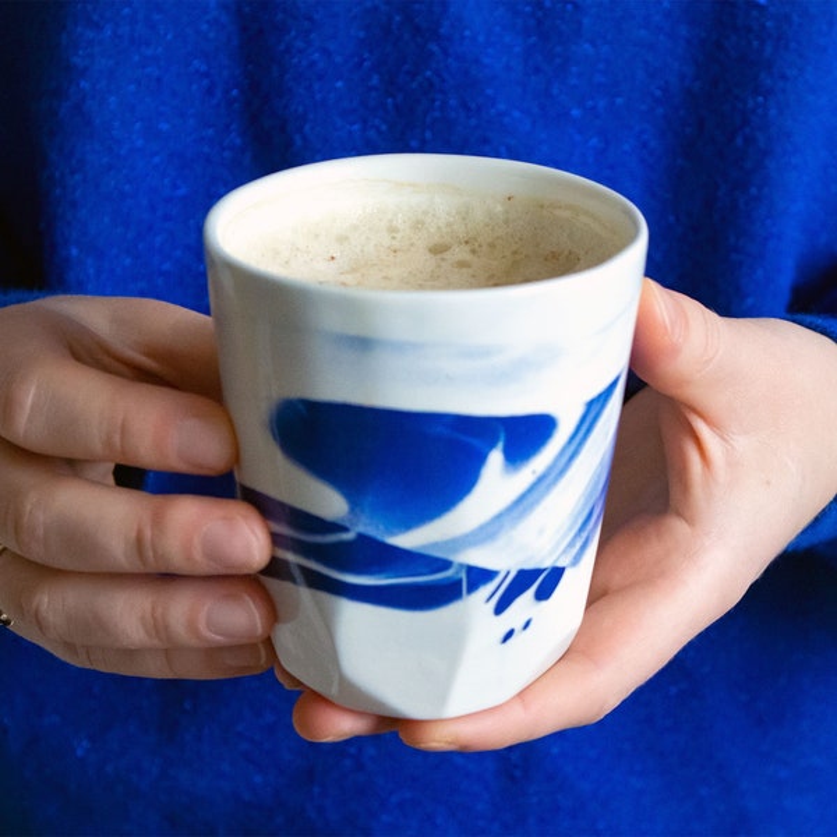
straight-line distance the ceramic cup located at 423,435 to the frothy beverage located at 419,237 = 7.1 cm
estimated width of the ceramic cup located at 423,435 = 6.7 cm
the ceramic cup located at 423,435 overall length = 9.9 cm
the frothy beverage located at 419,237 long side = 8.2 cm
